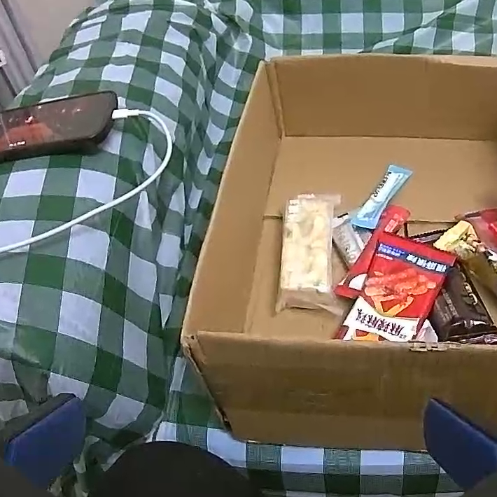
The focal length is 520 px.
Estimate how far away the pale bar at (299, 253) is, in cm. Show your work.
Physical span ≈ 4.3 cm
Endpoints: (281, 253), (332, 253)
Apparent span = 332 - 281 = 51 px
Distance from the camera = focal length * physical span / apparent span = 520 * 4.3 / 51 = 43.8 cm
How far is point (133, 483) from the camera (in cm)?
35.0
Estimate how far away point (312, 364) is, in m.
0.300
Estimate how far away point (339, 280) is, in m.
0.437
